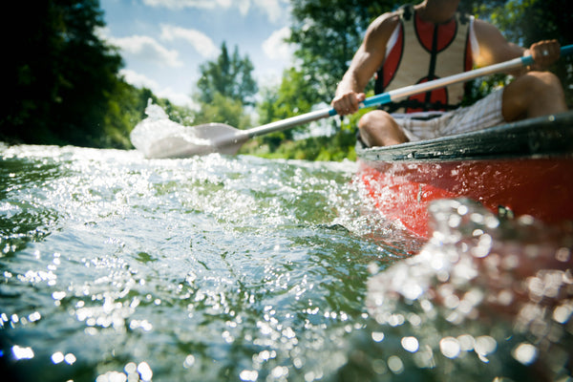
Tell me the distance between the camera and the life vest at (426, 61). Approx. 1.36m
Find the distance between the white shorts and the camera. Approx. 1.20m
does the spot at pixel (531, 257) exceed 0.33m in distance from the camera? Yes
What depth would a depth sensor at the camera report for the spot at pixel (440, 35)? Approx. 1.33m
